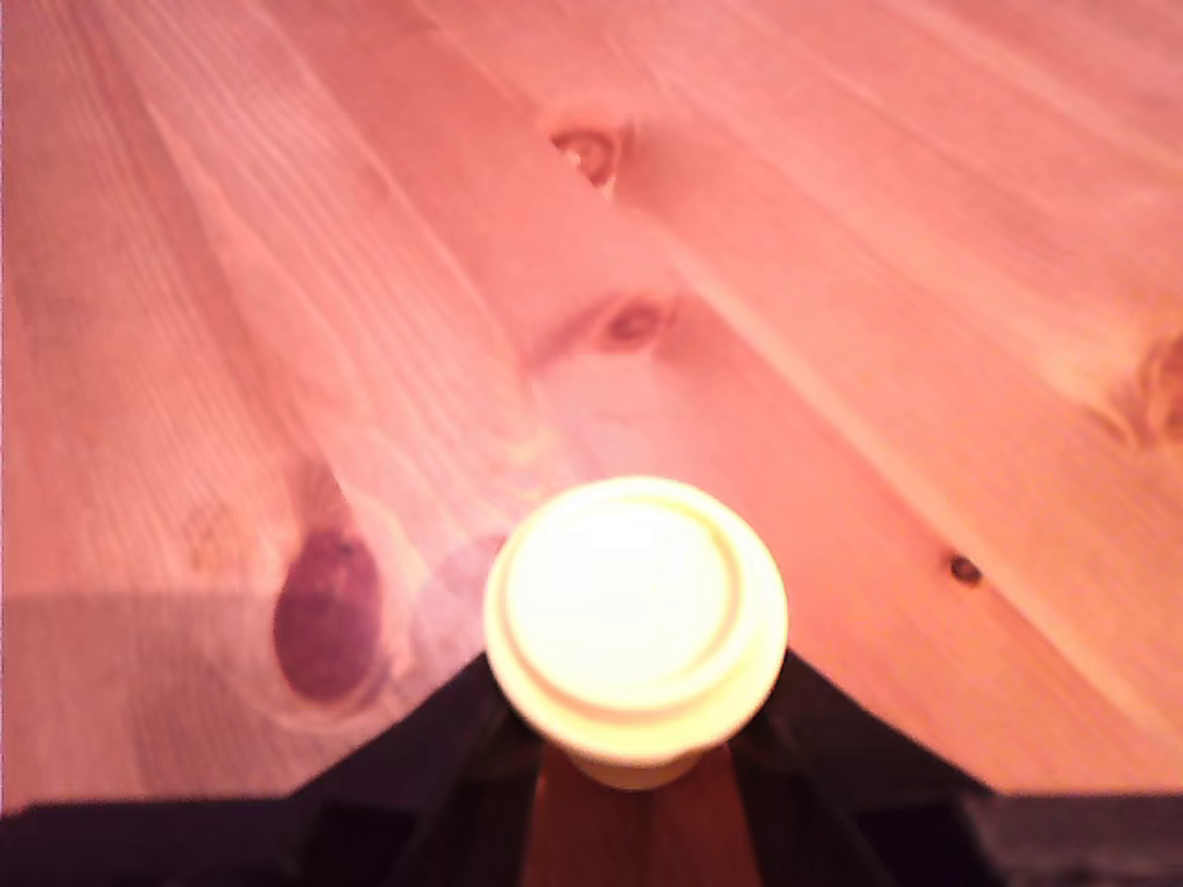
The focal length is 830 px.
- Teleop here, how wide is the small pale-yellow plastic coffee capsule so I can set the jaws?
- About 3.4 centimeters
